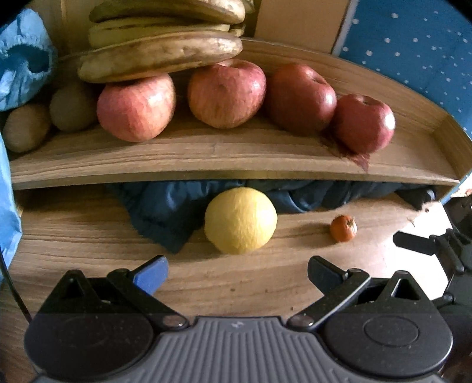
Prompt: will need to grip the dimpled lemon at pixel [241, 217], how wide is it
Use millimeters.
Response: approx. 60 millimeters

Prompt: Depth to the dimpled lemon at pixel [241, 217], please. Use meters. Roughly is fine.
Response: approx. 0.16 meters

